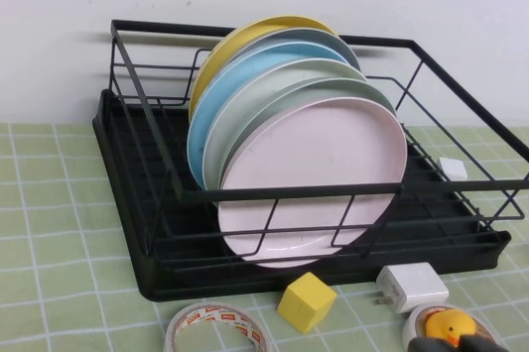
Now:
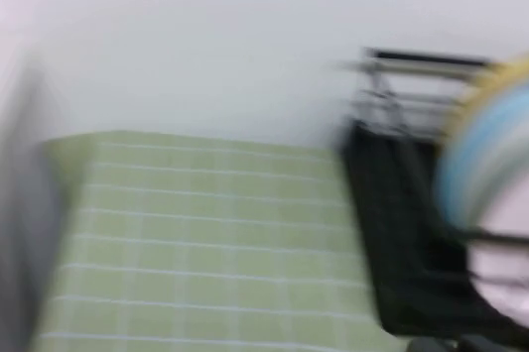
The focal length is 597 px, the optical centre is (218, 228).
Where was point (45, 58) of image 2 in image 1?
out of view
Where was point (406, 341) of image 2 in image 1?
[167, 304]
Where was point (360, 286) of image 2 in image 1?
[120, 258]
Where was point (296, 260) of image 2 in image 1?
[50, 243]
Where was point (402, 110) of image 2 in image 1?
[147, 78]
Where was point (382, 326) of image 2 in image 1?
[142, 294]
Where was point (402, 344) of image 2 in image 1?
[163, 307]
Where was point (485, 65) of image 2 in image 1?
[216, 28]
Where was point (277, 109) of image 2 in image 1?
[16, 85]
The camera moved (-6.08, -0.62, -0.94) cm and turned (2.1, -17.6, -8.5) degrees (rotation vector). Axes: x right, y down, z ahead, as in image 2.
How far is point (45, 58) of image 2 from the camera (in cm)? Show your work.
Same point in image 1: out of view, so can't triangulate
Depth ≈ 74.7 cm
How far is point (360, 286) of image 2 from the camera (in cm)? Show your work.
Same point in image 1: (120, 258)
Lens distortion: small
Corrected for the turn = (120, 258) rotated by (-2.1, 17.6, 8.5) degrees = (299, 279)
Shift in x = 299 - 360 = -61 px
Pixels from centre = 299 - 218 = 81 px
Depth = (focal length × move right - pixels from centre × move ahead) / shift = (597 × (-6.08) - 81 × (-0.94)) / (-61) = (-3629.76 - (-76.14)) / (-61) = -3553.62 / (-61) = 58.3 cm
